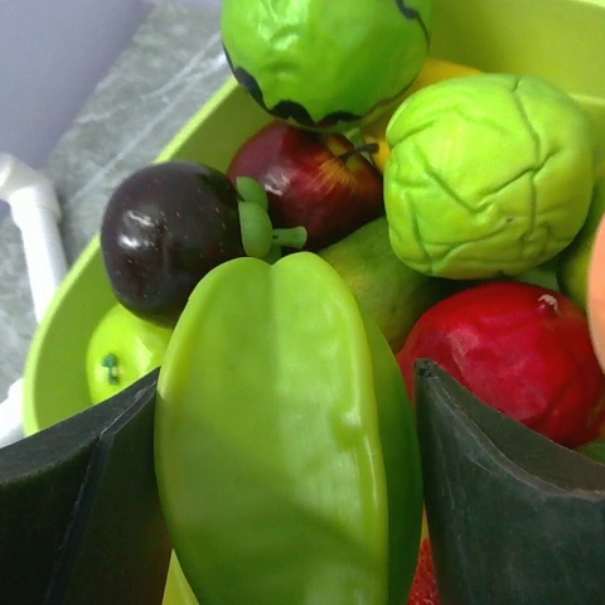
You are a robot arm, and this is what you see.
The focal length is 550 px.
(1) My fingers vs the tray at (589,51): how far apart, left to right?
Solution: Right 10.3 cm
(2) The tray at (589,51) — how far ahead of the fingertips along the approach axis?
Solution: Approximately 11.8 cm
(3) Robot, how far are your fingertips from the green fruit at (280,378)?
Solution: Approximately 3.6 cm
